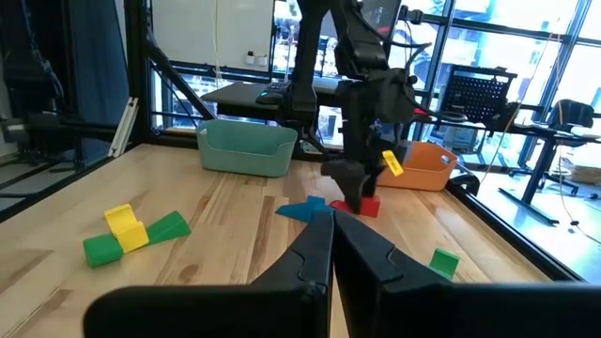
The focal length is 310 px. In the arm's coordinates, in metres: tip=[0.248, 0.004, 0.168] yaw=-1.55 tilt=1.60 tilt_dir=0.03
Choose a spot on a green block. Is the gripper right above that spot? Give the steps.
Green block: pixel (103, 250)
Spot straight below the gripper: below the picture
Offset right in the picture: about -0.208 m
Offset up in the picture: about 0.181 m
Picture right, in the arm's axes = (cos(yaw), sin(yaw)) = (cos(-1.55), sin(-1.55)) = (0.021, -1.000)
Picture up, in the arm's axes = (-sin(yaw), cos(yaw)) = (1.000, 0.021)
Move = offset right * picture right + offset up * picture up = -0.208 * (0.021, -1.000) + 0.181 * (1.000, 0.021) = (0.177, 0.212) m
New position = tip + move = (0.248, 0.004) + (0.177, 0.212) = (0.425, 0.216) m
Length of the move = sqrt(0.177^2 + 0.212^2) = 0.276 m
Lined up (within 0.02 m)? 0.276 >= 0.02, so no
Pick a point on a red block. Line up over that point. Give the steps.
Red block: pixel (370, 202)
Spot straight below the gripper: below the picture
Offset right in the picture: about 0.120 m
Offset up in the picture: about 0.382 m
Picture right, in the arm's axes = (cos(yaw), sin(yaw)) = (cos(-1.55), sin(-1.55)) = (0.021, -1.000)
Picture up, in the arm's axes = (-sin(yaw), cos(yaw)) = (1.000, 0.021)
Move = offset right * picture right + offset up * picture up = 0.120 * (0.021, -1.000) + 0.382 * (1.000, 0.021) = (0.385, -0.112) m
New position = tip + move = (0.248, 0.004) + (0.385, -0.112) = (0.633, -0.108) m
Length of the move = sqrt(0.385^2 + (-0.112)^2) = 0.401 m
Lined up to begin with (within 0.02 m)? 0.401 >= 0.02, so no
